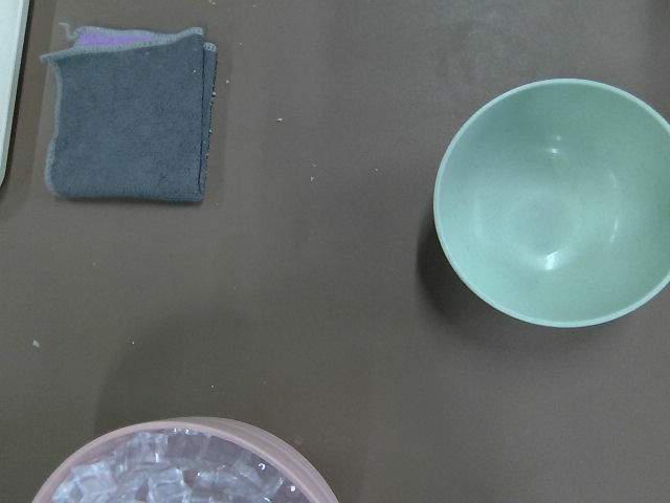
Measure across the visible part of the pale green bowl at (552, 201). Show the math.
Actual span ~ 13.5 cm
Opposite edges: (551, 80), (551, 325)
Apparent span = 325 - 80 = 245 px
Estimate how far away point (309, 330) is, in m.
0.341
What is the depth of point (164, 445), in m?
0.289
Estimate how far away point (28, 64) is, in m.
0.393
